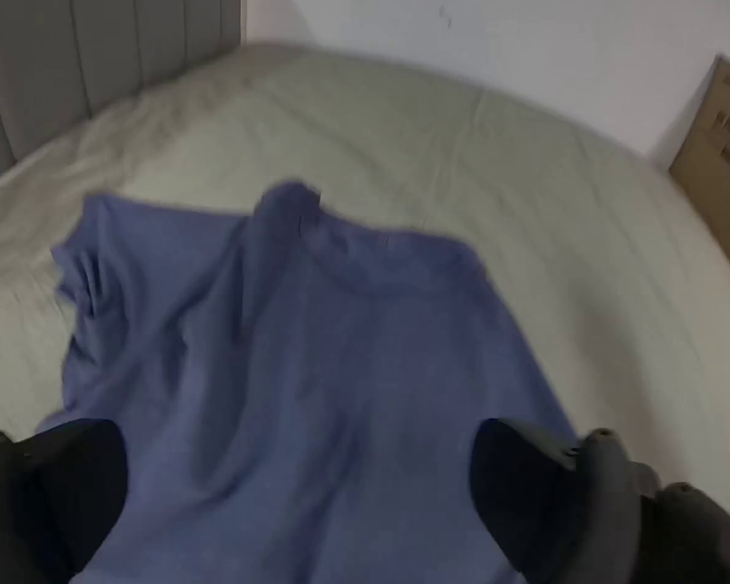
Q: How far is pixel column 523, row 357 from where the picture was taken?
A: Estimated at 27.8 cm.
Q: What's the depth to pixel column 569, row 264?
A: Looks like 37.7 cm.
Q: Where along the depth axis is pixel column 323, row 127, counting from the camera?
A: The camera is 45.9 cm from pixel column 323, row 127.
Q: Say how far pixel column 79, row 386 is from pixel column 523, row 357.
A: roughly 34.0 cm
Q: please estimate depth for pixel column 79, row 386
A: About 17.8 cm.
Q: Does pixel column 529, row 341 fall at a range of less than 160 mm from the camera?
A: no
